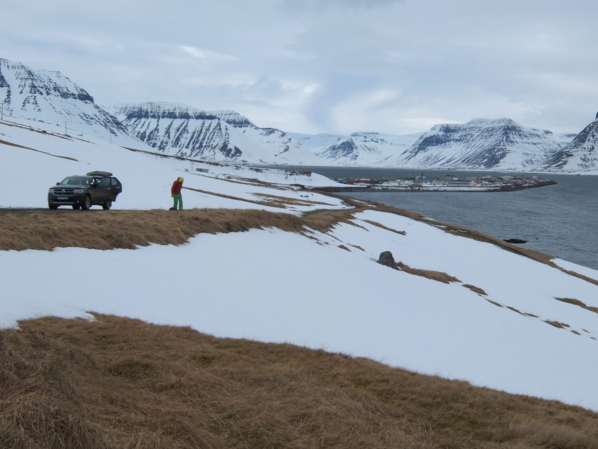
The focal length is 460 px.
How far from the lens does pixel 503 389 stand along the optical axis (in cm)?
1208

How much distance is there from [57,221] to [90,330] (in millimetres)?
10077

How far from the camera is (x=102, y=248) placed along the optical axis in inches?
655

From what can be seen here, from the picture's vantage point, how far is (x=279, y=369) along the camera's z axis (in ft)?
29.3

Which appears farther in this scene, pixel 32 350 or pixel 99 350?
pixel 99 350

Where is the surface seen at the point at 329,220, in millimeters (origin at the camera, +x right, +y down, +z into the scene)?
(2661, -318, 40133)

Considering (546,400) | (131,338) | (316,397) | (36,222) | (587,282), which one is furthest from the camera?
(587,282)

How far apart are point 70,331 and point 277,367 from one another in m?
4.16

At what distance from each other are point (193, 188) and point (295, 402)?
51.1 m

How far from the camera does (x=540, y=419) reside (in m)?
8.75

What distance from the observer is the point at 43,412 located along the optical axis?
4.90 m

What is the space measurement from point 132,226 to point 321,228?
697 inches

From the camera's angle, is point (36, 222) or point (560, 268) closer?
point (36, 222)

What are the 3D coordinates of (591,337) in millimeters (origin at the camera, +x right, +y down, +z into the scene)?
(15961, 6140, 25119)

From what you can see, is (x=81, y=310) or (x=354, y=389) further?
(x=81, y=310)

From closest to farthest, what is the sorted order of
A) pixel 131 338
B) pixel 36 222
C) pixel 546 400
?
pixel 131 338 < pixel 546 400 < pixel 36 222

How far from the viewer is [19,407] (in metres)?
4.79

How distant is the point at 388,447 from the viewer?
6.25m

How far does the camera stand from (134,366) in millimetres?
8023

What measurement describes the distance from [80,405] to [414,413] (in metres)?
5.28

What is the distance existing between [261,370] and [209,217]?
56.8ft

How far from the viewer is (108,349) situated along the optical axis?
28.6 ft

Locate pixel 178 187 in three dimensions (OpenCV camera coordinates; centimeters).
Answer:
(-693, -212, 2675)
